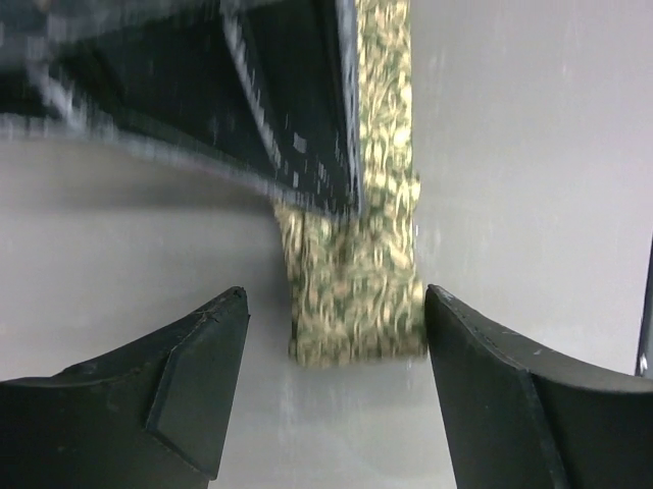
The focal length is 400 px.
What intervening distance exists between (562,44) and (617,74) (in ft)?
0.083

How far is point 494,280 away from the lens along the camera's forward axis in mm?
163

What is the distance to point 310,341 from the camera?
134 mm

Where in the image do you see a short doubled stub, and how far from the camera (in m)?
(357,295), 0.134 m

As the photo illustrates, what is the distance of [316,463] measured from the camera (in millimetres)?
172

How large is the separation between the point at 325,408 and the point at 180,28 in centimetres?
14.6

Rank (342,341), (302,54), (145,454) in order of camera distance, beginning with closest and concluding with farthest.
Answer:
(145,454) < (302,54) < (342,341)

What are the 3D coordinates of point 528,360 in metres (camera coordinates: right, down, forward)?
(0.040, 0.023, 0.080)

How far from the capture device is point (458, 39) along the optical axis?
0.148 meters

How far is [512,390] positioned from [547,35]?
13.9 centimetres

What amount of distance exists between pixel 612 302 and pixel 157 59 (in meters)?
0.188

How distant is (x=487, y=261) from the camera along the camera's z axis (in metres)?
0.161

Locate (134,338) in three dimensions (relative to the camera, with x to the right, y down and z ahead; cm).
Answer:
(-8.0, 3.8, 15.9)

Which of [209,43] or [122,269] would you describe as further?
[122,269]

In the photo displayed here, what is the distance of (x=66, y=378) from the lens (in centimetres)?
6.7

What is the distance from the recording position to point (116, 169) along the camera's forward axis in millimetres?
149

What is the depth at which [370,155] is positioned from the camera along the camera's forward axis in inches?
5.37

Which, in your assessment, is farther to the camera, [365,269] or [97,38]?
[365,269]
